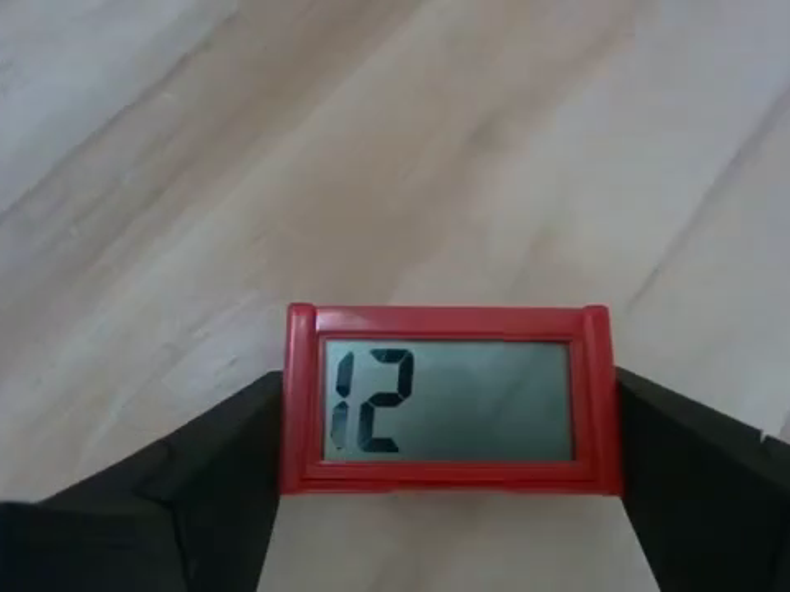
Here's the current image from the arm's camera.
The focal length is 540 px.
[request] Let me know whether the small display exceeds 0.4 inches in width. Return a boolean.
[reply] true
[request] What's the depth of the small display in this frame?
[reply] 3.9 inches
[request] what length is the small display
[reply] 1.8 inches
